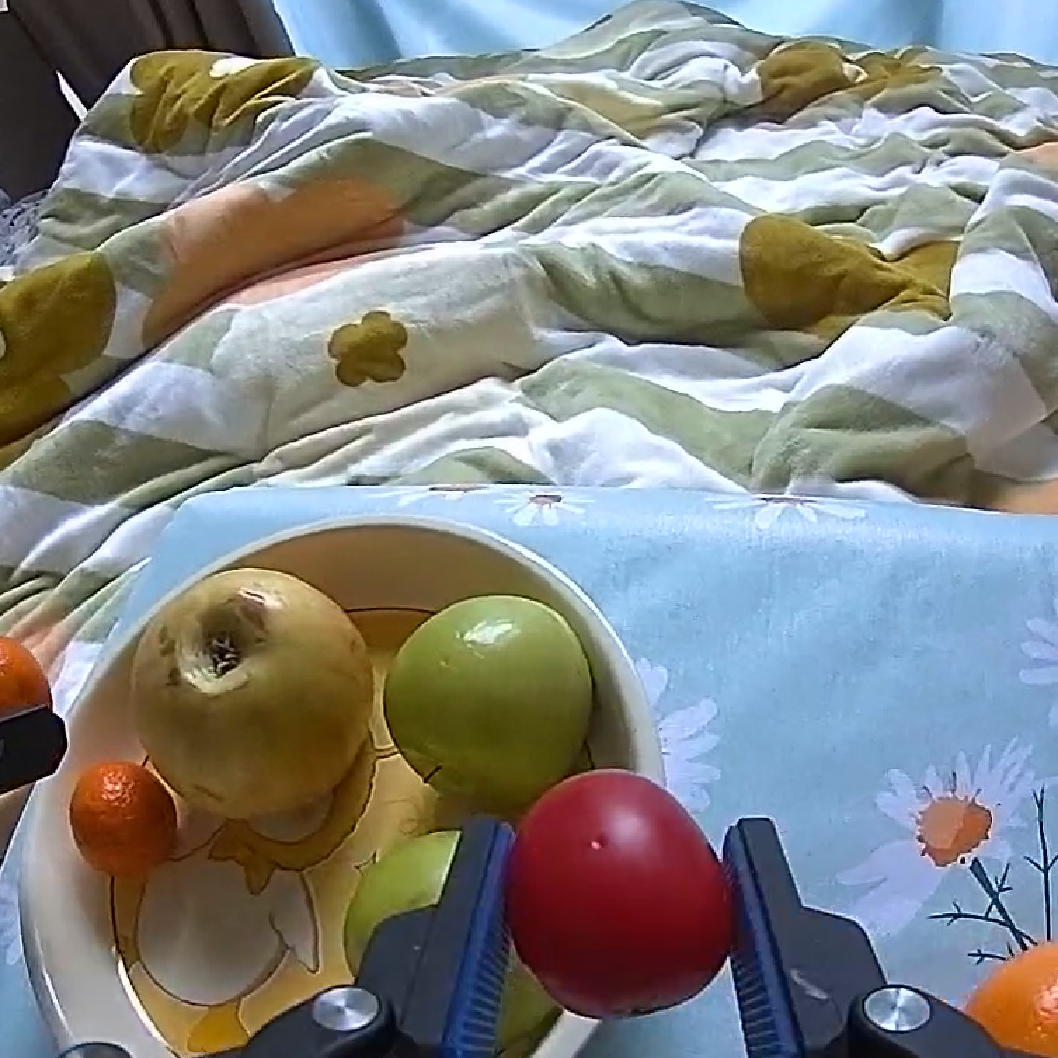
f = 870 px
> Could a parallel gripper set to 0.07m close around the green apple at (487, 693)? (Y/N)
Y
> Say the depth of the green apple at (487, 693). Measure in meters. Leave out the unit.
0.207
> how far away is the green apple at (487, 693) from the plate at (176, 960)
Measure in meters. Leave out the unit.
0.134
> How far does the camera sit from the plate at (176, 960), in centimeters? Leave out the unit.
22.5
